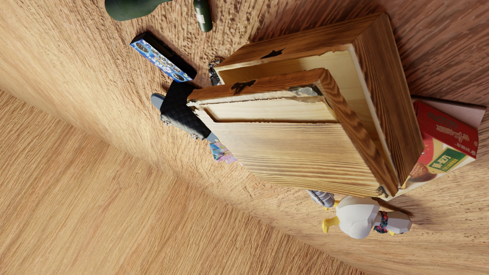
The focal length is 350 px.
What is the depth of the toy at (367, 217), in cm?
107.9
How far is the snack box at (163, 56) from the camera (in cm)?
82.8
